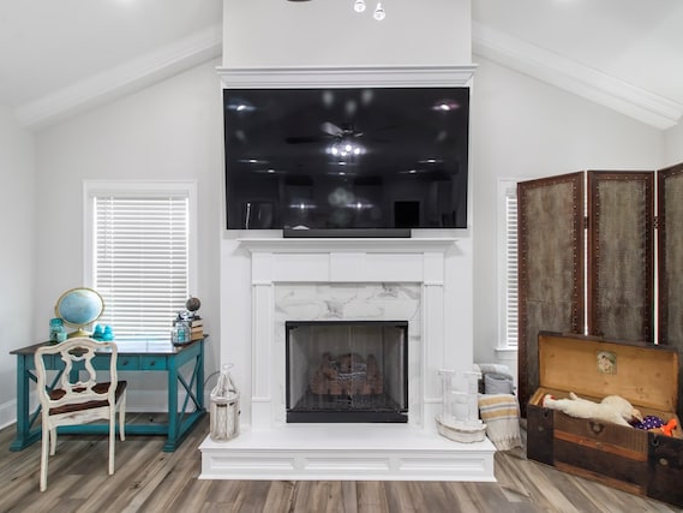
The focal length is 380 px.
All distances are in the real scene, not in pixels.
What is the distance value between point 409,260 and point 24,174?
11.6 feet

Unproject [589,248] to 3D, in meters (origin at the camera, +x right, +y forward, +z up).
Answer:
(1.89, 2.85, 0.06)

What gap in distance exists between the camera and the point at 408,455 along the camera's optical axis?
8.16 ft

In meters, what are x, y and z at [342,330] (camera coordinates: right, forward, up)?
(0.01, 2.92, -0.58)

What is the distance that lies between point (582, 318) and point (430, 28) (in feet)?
8.21

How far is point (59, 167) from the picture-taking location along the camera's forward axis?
3.58 metres

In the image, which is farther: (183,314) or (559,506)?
(183,314)

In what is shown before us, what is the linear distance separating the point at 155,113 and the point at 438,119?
259 cm

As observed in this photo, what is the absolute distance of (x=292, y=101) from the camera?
278 cm

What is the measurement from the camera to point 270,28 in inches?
113

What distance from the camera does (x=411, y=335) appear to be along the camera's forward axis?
2.82 meters

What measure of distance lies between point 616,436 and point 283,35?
3572 mm

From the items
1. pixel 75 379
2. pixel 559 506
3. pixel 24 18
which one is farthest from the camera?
pixel 75 379

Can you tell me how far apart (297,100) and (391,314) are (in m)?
1.73

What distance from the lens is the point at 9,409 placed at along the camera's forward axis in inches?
129

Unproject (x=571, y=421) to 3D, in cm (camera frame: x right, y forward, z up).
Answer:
(153, 249, -109)

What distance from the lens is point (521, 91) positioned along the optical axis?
11.3 feet

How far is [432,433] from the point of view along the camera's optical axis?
2693 mm

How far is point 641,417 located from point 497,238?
168 cm

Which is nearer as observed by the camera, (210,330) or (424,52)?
(424,52)

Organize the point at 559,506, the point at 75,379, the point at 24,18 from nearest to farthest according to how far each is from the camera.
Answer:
the point at 559,506 < the point at 24,18 < the point at 75,379

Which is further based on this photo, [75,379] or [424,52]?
[75,379]

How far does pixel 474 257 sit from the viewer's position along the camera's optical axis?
349 centimetres
